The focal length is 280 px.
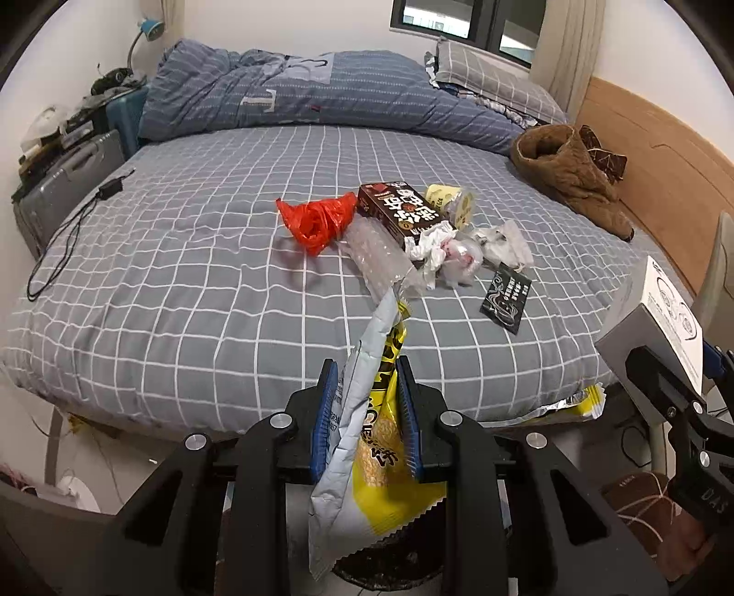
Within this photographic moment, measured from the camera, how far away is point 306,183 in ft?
1.719

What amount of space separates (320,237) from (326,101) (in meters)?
0.760

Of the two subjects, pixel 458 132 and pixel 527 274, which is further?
pixel 458 132

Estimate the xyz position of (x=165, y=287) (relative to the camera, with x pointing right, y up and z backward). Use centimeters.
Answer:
(-25.8, 1.9, -30.1)

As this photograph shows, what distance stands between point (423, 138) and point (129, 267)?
0.968m

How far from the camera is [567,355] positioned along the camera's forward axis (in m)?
0.319

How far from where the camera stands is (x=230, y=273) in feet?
1.092

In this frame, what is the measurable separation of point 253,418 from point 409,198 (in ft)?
1.240

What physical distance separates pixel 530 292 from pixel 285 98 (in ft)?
3.009

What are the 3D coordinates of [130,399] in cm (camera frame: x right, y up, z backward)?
(-27.4, -11.5, -23.1)

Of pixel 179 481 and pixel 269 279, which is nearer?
pixel 179 481

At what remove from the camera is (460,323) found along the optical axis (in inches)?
12.64

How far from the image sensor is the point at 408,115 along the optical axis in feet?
2.683

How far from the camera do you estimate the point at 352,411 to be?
0.090m

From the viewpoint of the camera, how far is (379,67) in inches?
29.27

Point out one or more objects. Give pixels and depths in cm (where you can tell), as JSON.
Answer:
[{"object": "grey checked bed", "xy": [184, 275], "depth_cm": 31.9}, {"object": "brown jacket", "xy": [569, 170], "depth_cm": 60.0}, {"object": "blue duvet", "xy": [298, 96], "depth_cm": 74.1}, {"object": "dark snack box", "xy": [399, 213], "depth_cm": 39.1}, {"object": "yellow cup", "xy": [452, 202], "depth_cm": 40.2}, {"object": "cable", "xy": [64, 239]}]

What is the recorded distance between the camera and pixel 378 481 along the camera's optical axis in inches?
3.69

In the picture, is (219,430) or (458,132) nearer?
(219,430)
